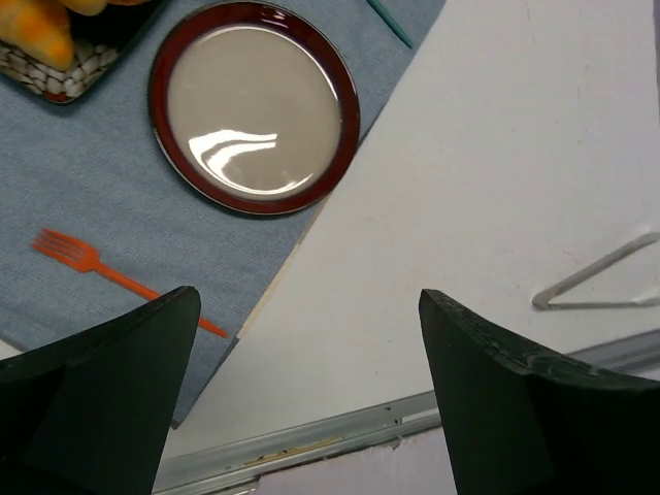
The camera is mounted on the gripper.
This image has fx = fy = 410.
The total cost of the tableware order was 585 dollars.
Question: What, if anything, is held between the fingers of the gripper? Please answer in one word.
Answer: Nothing

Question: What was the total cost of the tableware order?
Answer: The total cost of the tableware order was 585 dollars.

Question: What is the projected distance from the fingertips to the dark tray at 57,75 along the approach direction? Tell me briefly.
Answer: About 230 millimetres along the axis.

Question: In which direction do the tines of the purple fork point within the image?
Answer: The fork is orange rather than purple, and its tines point towards the left.

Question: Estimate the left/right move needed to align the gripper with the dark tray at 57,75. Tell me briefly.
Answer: Estimate: 210 millimetres left.

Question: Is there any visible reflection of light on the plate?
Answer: Yes, bright glare is visible on the glossy surface of the plate.

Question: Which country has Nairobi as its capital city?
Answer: Kenya

